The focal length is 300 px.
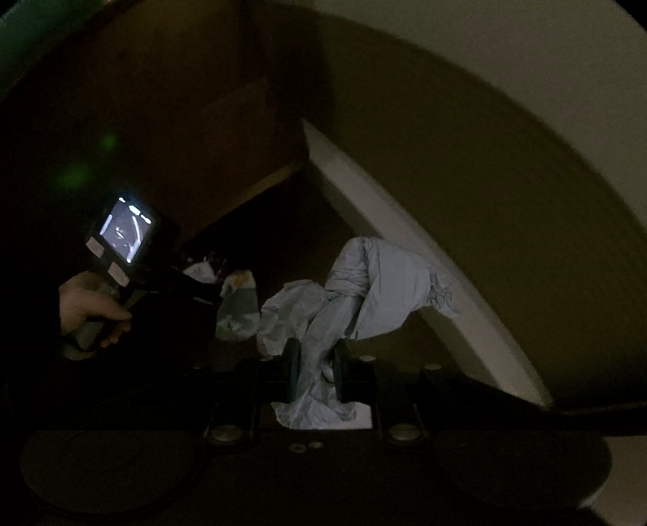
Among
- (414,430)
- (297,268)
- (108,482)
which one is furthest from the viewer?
(297,268)

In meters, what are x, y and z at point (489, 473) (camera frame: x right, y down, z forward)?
(0.032, 0.038, 0.044)

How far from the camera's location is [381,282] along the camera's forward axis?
12.2cm

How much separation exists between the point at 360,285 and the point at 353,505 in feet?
0.30

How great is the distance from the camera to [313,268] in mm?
508

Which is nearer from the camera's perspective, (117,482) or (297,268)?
(117,482)

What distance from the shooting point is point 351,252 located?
12.7cm

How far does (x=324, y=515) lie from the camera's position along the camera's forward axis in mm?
38

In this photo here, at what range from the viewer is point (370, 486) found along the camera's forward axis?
44mm

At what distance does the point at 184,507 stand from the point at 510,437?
6.8 centimetres

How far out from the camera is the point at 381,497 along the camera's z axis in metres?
0.04

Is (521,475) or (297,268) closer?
(521,475)

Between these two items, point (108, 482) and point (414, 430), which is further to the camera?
point (414, 430)

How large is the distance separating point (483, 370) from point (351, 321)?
0.959ft

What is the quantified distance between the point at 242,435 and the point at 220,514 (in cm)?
2.3

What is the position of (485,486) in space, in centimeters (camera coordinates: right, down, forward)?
(2.9, 3.9, 4.0)

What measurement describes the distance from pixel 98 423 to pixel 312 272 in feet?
1.50

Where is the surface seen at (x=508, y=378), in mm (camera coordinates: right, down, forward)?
(215, 119, 300)

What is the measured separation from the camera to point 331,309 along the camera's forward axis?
0.400 ft

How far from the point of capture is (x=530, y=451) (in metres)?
0.05

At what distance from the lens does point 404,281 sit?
0.12m

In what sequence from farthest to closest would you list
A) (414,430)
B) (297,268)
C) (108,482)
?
(297,268), (414,430), (108,482)

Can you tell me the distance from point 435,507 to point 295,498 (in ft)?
0.08
